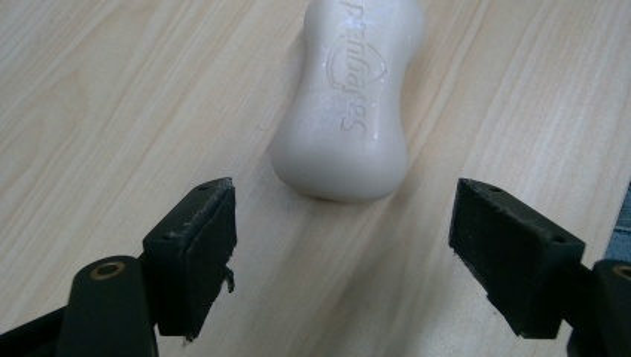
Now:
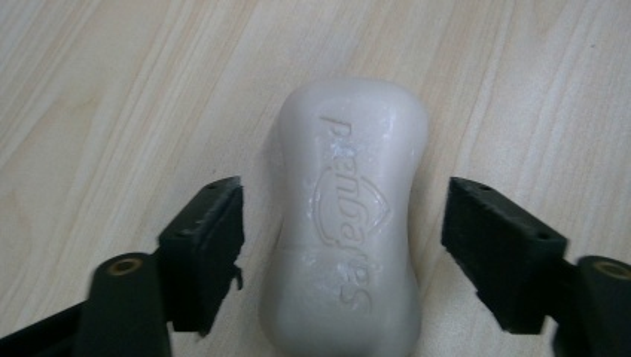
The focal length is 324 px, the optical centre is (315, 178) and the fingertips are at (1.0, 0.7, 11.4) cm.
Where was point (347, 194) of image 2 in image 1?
[354, 55]
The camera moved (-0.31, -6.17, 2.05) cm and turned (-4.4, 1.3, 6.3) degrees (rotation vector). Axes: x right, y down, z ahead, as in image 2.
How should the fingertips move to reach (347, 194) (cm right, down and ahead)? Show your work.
Same point in image 1: (354, 55)
Lens distortion: small
Corrected for the turn = (354, 55) rotated by (4.4, -1.3, -6.3) degrees = (332, 23)
Shift in y = 23 - 194 = -171 px
Pixels from centre = 23 - 178 = -155 px
Depth = (focal length * move down - pixels from centre * move ahead) / shift = (324 * (-6.17) - (-155) * 2.05) / (-171) = (-1999.08 - (-317.75)) / (-171) = -1681.33 / (-171) = 9.8 cm
Right of the camera = (x - centre x) * depth / focal length = (347 - 315) * 9.8 / 324 = 1.0 cm
Down from the camera = (y - centre y) * depth / focal length = (194 - 178) * 9.8 / 324 = 0.5 cm
Offset = (right, down, depth) - fingertips = (1.0, 0.5, 9.8) - (1.0, 0.7, 11.4) = (0.0, -0.2, -1.6) cm
Between the fingers? yes
